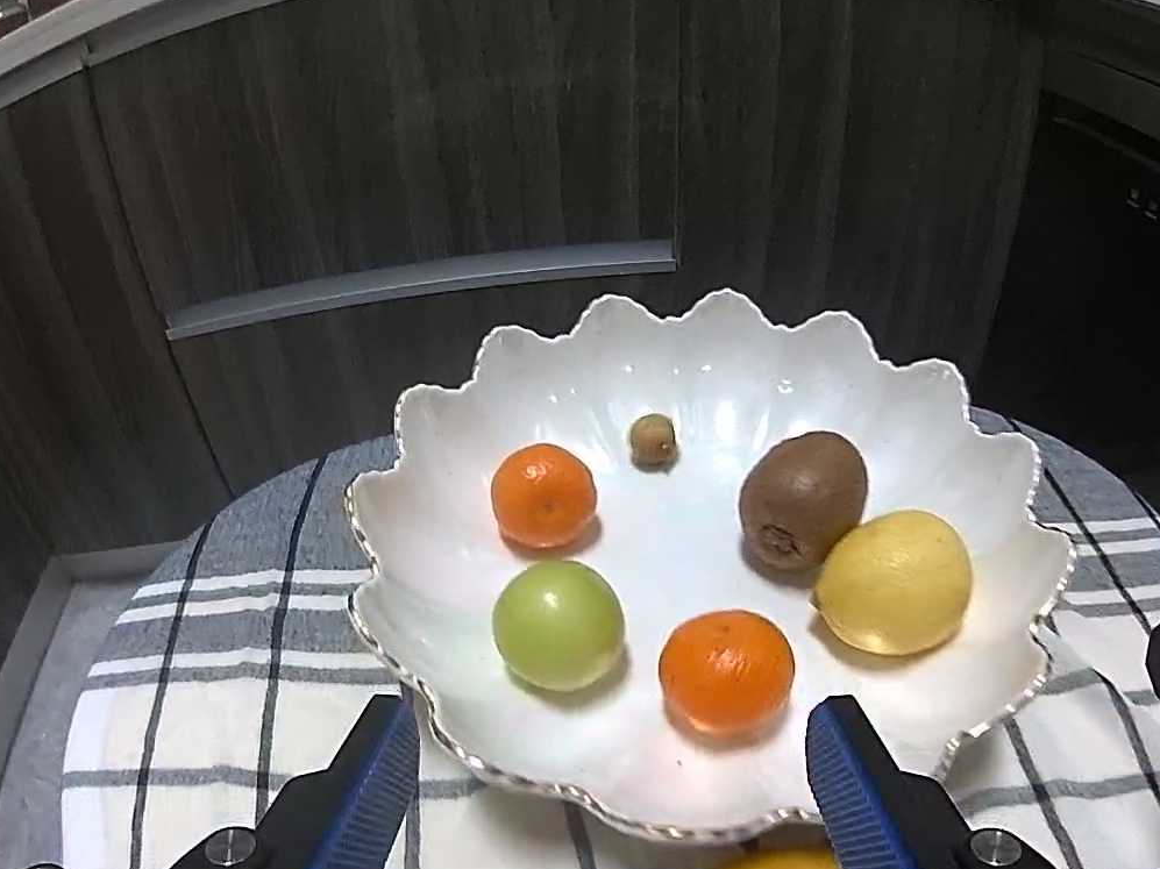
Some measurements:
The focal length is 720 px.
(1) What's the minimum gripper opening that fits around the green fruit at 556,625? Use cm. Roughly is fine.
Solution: Approx. 5 centimeters.
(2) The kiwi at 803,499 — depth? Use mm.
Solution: Approx. 275 millimeters.
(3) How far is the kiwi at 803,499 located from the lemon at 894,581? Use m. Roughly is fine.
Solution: Approx. 0.05 meters.
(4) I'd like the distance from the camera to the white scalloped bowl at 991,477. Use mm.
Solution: Approx. 285 millimeters.
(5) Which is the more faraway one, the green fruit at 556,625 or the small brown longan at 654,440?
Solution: The small brown longan.
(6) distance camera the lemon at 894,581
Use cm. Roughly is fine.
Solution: Approx. 25 centimeters.
